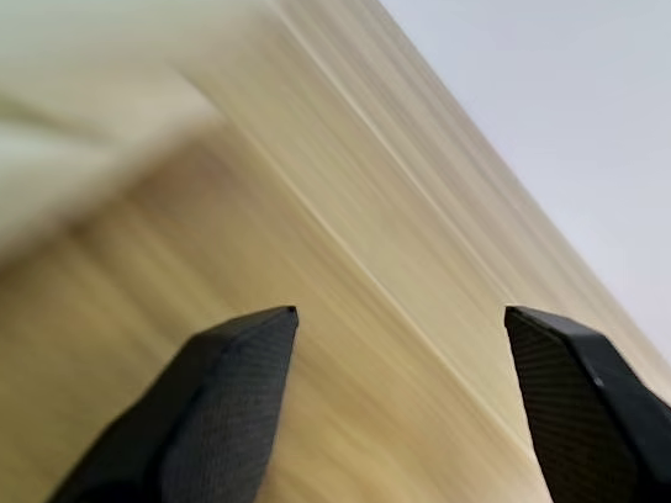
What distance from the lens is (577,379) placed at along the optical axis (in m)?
0.06

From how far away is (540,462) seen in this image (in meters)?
0.07

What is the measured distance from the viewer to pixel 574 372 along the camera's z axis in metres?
0.06

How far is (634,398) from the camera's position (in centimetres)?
5.3

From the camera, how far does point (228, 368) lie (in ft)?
0.21

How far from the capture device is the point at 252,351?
0.07 meters

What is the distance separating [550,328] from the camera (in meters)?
0.07

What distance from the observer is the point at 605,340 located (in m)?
0.07
